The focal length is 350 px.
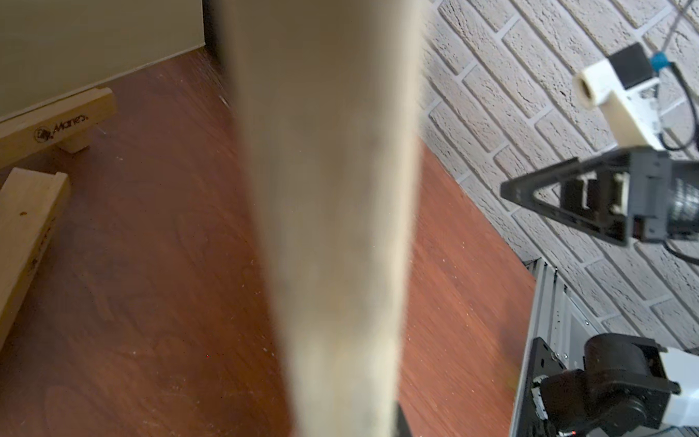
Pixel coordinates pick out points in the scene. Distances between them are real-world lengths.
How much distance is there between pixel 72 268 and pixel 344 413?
25.7cm

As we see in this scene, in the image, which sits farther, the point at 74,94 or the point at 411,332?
the point at 411,332

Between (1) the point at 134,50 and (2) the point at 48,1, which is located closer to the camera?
(2) the point at 48,1

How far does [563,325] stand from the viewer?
577mm

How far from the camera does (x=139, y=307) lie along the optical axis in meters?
0.253

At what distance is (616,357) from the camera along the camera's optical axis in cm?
37.4

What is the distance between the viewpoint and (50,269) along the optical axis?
23.5 centimetres

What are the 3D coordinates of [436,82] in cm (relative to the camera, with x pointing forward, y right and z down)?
(64.5, 16.6, -24.3)

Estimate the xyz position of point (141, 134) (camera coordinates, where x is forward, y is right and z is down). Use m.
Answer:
(0.307, -0.180, -0.069)

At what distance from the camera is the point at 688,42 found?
44.1 cm

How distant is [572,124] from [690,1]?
19.5 centimetres

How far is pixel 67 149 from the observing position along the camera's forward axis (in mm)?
266

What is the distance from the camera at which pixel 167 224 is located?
287mm

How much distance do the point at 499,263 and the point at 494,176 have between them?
0.587 feet

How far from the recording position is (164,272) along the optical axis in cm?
27.2

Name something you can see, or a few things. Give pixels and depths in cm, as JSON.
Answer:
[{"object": "table", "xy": [140, 314], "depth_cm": 25.1}]

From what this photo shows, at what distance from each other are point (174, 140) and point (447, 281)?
1.157ft
